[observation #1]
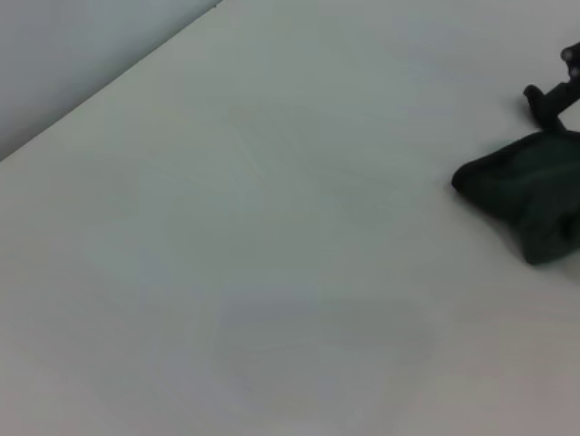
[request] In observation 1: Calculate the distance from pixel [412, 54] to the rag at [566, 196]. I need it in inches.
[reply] About 7 in.
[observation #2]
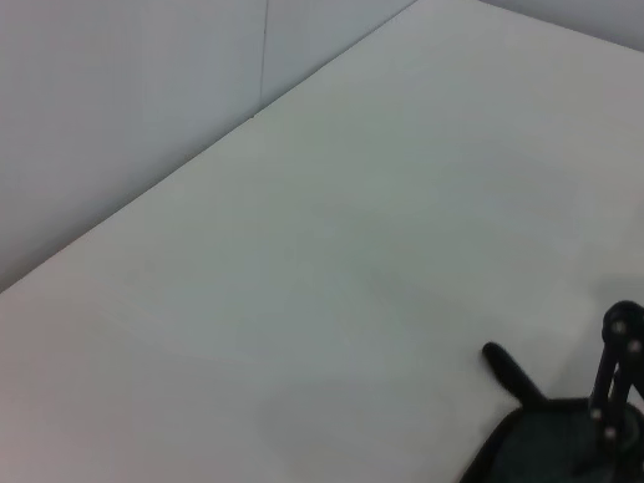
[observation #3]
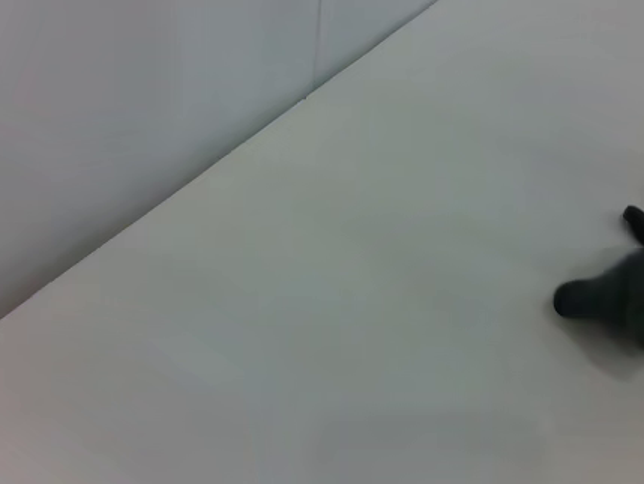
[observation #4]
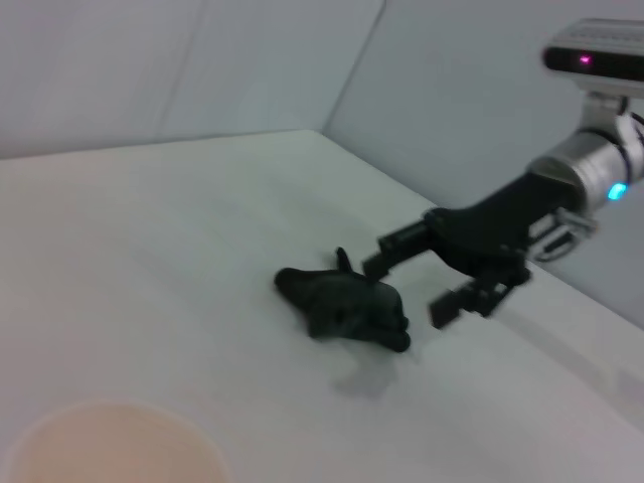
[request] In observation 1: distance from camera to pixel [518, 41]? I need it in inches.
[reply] 25 in, roughly.
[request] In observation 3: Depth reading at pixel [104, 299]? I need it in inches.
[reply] Maybe 18 in.
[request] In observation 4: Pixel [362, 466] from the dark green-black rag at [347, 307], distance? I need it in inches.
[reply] 5 in or so.
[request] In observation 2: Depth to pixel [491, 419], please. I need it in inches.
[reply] Approximately 16 in.
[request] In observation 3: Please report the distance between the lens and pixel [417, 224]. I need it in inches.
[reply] The camera is 21 in from pixel [417, 224].
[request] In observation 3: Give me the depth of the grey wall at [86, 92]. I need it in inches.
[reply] Depth: 17 in.
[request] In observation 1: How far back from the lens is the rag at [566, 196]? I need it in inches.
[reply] Roughly 19 in from the viewpoint.
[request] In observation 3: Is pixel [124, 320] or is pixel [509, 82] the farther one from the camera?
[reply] Pixel [509, 82].
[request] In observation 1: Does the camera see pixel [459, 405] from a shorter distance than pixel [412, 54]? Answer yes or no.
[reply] yes
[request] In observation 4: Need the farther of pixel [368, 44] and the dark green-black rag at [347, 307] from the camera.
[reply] Looks like pixel [368, 44].
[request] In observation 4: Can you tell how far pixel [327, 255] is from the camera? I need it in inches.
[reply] Roughly 23 in from the viewpoint.
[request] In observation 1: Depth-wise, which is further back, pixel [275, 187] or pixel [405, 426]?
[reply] Pixel [275, 187] is further away.
